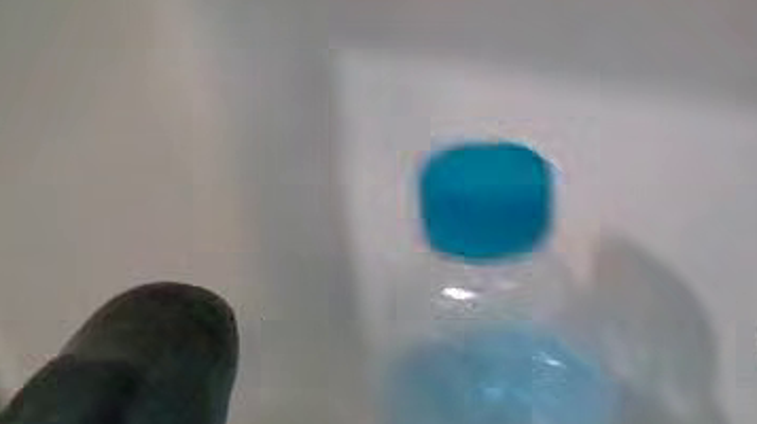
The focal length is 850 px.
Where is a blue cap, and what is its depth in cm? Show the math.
Location: (486, 189)
Edge pixels: (420, 201), (550, 201)
Size in the image = 550 - 420 = 130 px
Real size ~ 2.8 cm
Depth = focal length * real size / size in the image = 850 * 2.8 / 130 = 18.3 cm
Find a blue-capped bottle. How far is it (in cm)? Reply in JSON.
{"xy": [499, 393], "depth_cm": 19.2}
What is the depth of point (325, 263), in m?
0.28
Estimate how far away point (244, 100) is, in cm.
26.0
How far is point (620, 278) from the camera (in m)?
0.24
